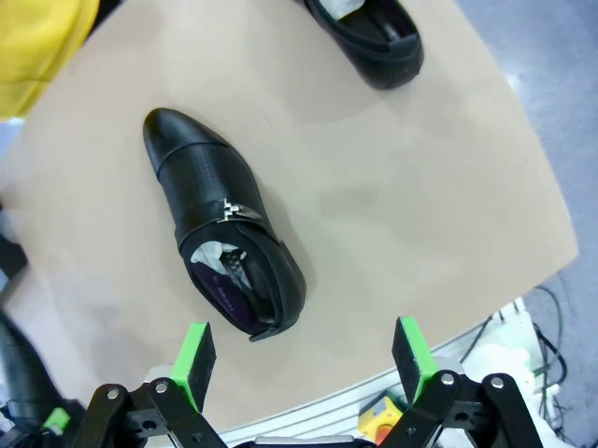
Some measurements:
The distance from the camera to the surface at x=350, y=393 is 55.1 cm.
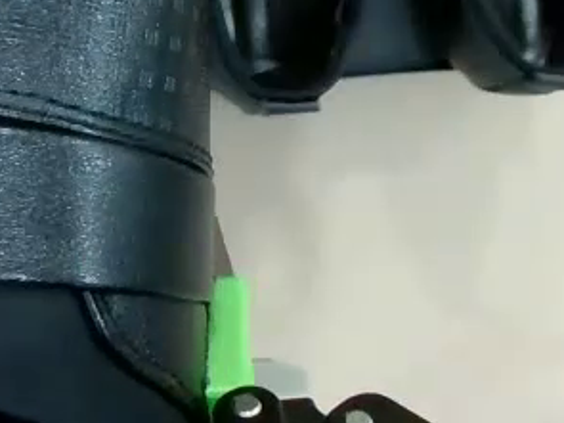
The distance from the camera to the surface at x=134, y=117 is 9.4 cm.
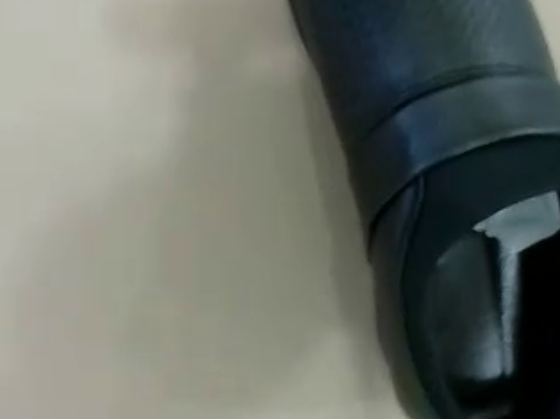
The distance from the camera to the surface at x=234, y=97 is 24.9 cm.
